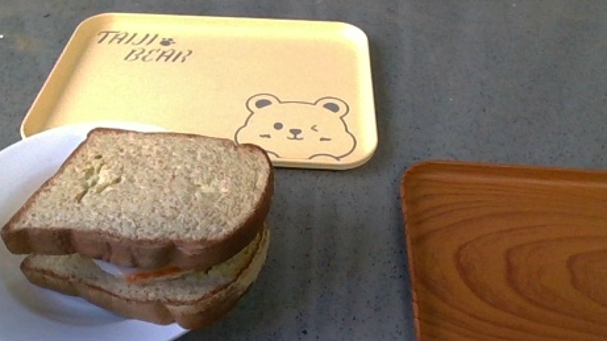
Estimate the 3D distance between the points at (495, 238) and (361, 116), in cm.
16.8
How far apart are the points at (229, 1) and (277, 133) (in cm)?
25.0
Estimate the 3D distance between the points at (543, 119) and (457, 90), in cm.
8.5
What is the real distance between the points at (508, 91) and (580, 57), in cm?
11.6
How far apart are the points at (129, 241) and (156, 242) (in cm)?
1.5
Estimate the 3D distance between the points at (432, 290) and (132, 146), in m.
0.23
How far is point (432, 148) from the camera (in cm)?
46.1
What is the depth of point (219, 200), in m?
0.30
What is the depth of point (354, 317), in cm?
34.8
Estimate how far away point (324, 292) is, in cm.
36.2
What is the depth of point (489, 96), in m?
0.51
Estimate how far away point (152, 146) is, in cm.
34.8
